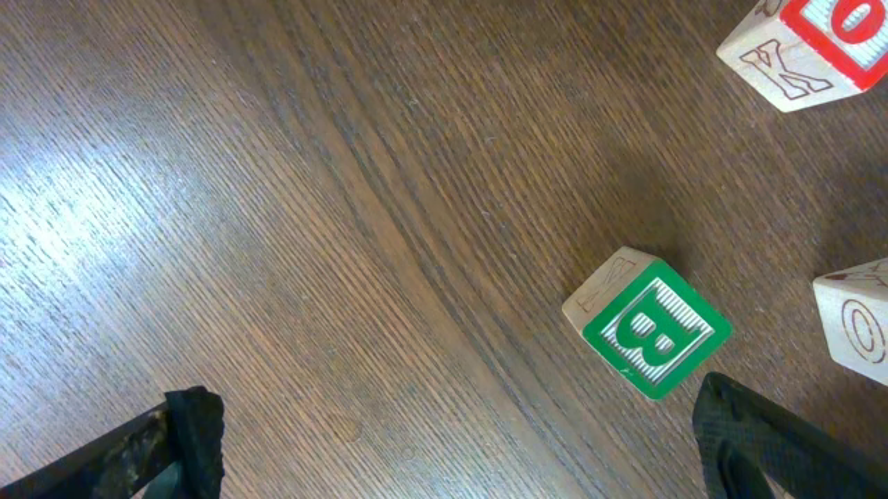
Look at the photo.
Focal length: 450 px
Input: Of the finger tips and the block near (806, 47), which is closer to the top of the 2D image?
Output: The block near (806, 47).
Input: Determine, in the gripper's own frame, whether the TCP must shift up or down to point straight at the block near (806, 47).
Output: Up.
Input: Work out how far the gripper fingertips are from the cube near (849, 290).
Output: 127 mm.
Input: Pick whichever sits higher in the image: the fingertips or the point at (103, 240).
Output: The point at (103, 240).
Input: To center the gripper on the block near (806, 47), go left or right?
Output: Right.
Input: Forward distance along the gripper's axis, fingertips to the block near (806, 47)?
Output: 52 mm.
